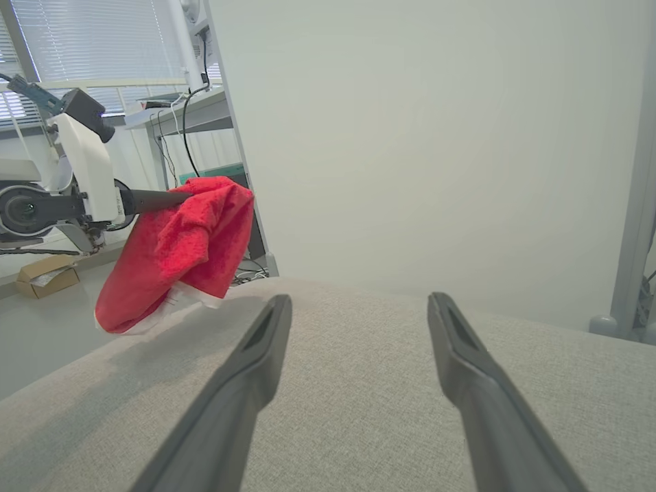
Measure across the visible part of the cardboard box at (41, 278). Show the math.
Real size ≈ 32.1 cm
Edge pixels: (16, 288), (72, 267)
Apparent size = sqrt((72 - 16)^2 + (288 - 267)^2) = 60 px
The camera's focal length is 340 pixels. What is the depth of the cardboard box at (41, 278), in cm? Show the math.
Depth = focal length * real size / apparent size = 340 * 32.1 / 60 = 181.9 cm
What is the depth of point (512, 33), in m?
0.509
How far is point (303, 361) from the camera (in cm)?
32.4
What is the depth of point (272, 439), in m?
0.239
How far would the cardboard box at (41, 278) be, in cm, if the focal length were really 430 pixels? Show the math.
Depth = focal length * real size / apparent size = 430 * 32.1 / 60 = 230.1 cm
